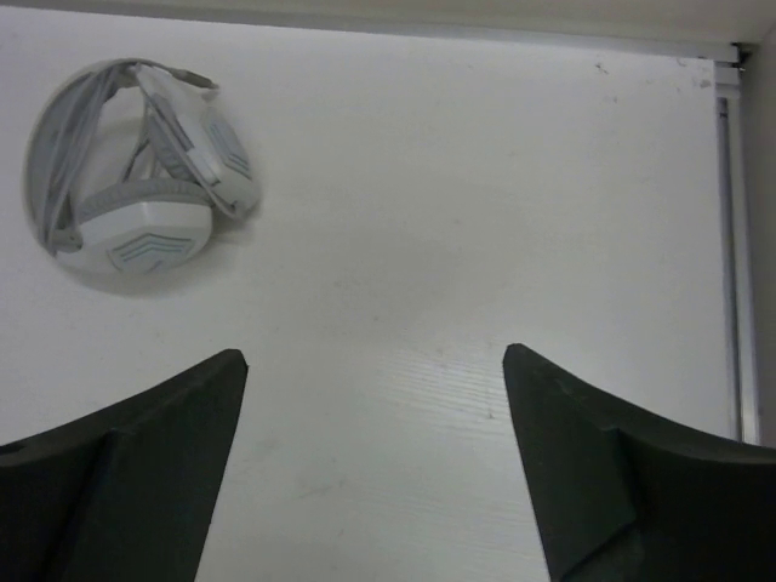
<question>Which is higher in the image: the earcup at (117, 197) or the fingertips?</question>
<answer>In the image, the earcup at (117, 197) appears higher than the fingertips.</answer>
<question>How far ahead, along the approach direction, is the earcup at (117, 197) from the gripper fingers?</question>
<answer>20.6 cm forward.</answer>
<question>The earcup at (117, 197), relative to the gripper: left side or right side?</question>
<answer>Left, no doubt.</answer>
